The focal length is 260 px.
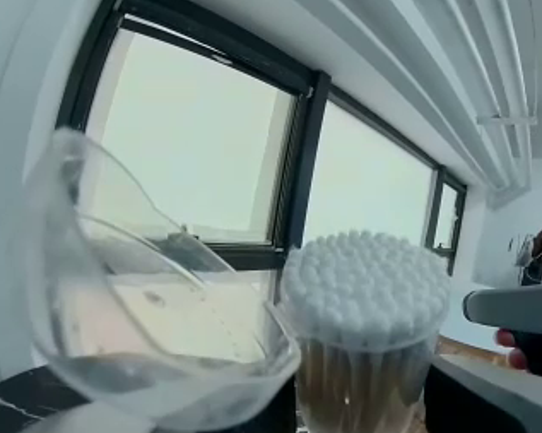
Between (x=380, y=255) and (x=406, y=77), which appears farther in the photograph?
(x=406, y=77)

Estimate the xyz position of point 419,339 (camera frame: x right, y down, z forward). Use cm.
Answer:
(4.5, 4.0, 6.7)

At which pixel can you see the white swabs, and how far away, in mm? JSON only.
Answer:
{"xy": [365, 286], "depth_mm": 79}

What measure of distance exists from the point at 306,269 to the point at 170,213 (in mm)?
995

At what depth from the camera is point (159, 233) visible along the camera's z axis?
96.0 cm

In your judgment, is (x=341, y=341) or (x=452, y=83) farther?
(x=452, y=83)

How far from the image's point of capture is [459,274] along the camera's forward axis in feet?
8.423

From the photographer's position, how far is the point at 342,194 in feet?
4.794

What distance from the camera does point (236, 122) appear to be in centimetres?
107.6

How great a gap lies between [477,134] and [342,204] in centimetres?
140.7

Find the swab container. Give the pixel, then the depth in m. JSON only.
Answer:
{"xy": [361, 385], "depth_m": 0.075}

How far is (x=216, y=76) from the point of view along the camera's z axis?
0.988 metres

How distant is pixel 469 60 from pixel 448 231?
87.44 inches

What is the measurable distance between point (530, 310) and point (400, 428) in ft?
0.356

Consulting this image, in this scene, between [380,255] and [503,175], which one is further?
[503,175]

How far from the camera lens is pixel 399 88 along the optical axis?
1108 mm

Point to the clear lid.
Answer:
(147,317)

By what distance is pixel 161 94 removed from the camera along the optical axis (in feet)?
2.984

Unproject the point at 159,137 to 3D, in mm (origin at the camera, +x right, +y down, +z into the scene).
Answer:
(-406, -278, 939)

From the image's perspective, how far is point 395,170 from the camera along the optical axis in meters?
1.750
